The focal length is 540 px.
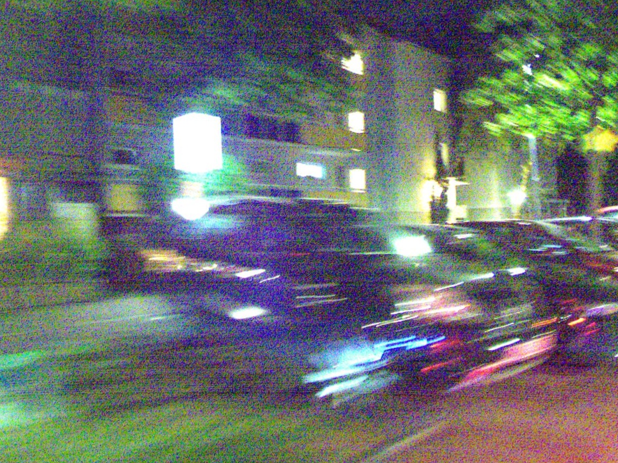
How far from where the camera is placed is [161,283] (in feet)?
21.3

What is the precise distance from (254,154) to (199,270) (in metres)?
17.3

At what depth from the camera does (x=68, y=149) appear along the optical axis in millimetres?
14272

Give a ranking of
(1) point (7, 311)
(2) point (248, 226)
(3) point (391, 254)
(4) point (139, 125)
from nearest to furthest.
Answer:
(3) point (391, 254)
(2) point (248, 226)
(1) point (7, 311)
(4) point (139, 125)

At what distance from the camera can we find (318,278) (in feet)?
14.9

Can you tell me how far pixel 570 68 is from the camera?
11.0 meters

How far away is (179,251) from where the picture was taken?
5.99 metres

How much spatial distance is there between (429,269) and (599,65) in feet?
26.7

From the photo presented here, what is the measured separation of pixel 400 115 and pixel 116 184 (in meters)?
15.0

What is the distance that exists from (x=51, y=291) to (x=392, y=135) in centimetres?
2030

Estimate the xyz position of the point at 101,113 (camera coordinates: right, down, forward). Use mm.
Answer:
(-6254, -3439, 15667)

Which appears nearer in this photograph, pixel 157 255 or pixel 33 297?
pixel 157 255

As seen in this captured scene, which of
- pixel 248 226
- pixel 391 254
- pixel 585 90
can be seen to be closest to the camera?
pixel 391 254

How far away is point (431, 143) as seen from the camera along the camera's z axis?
1135 inches

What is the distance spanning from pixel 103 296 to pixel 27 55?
26.5ft

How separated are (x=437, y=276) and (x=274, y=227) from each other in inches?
86.0

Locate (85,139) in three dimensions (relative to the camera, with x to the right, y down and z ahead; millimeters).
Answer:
(-6382, -2523, 14800)

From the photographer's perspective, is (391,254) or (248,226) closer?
(391,254)

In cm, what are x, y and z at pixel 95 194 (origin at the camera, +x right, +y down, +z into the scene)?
(-604, -101, 1477)

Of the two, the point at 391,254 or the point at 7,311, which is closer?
the point at 391,254

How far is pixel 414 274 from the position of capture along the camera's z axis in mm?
4142

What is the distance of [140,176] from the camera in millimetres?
12418

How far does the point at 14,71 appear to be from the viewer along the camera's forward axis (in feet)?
10.1
